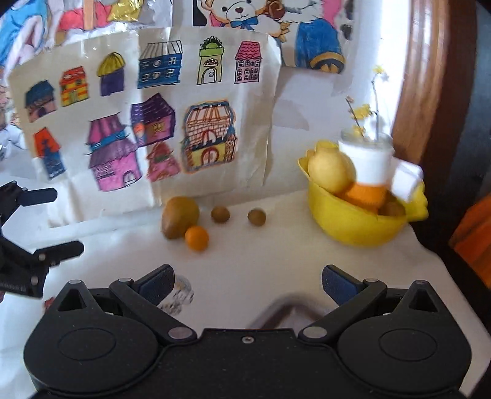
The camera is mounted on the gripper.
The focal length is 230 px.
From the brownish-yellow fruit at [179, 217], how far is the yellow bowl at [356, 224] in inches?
9.5
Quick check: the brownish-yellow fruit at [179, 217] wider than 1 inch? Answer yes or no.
Yes
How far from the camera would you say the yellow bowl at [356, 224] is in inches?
10.9
